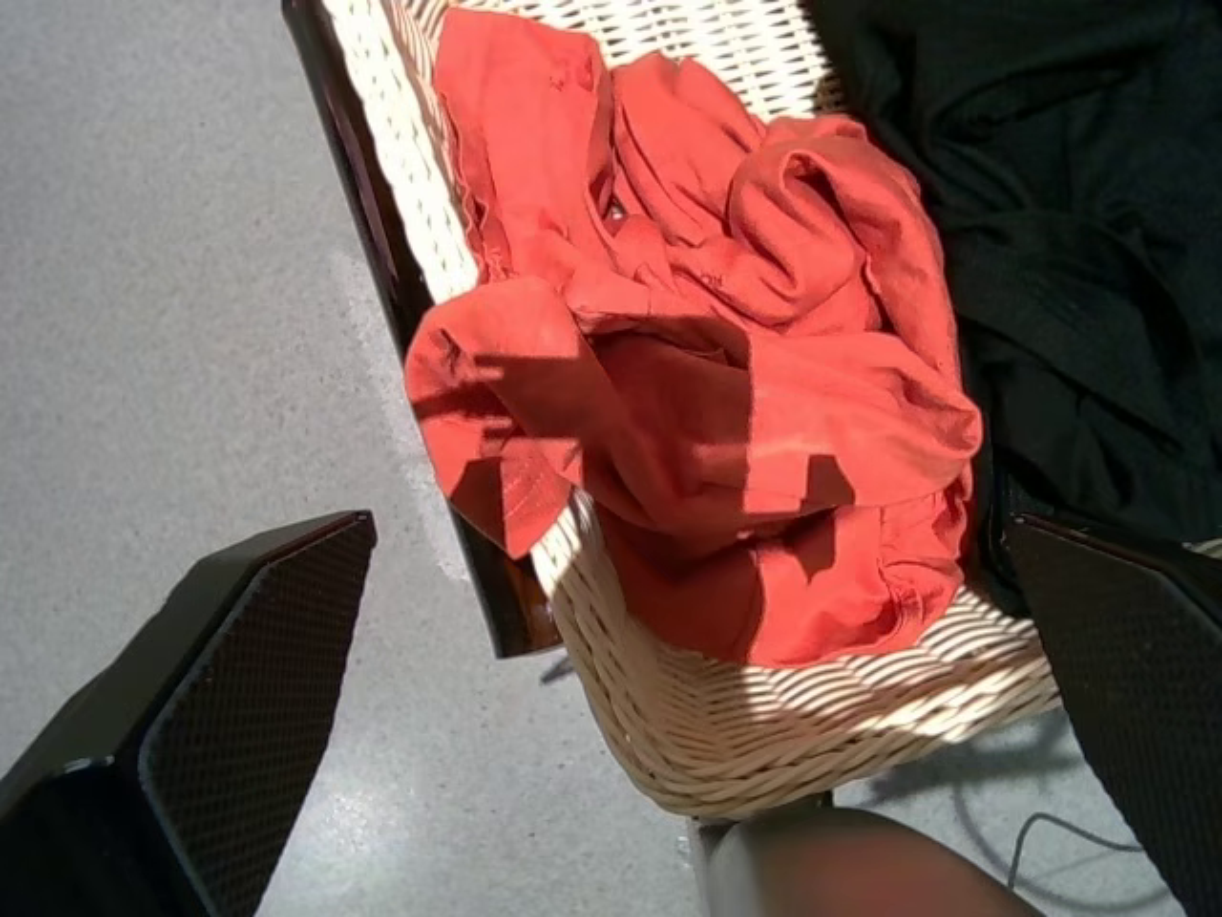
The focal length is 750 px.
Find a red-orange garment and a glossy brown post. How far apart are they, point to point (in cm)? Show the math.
Red-orange garment: at (701, 335), depth ~ 22.2 cm
Glossy brown post: at (510, 597), depth ~ 28.4 cm
Offset in the image plane ~ 10.9 cm
Depth offset = 28.4 - 22.2 = 6.2 cm
Straight-line distance = sqrt(offset in the image plane**2 + depth offset**2) = sqrt(10.9**2 + 6.2**2) = 12.5 cm
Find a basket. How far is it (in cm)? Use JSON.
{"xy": [718, 740], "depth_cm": 23.0}
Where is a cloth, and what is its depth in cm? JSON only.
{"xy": [1054, 125], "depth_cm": 24.2}
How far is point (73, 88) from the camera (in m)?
0.656
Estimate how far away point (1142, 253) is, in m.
0.229
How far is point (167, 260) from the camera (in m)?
0.645
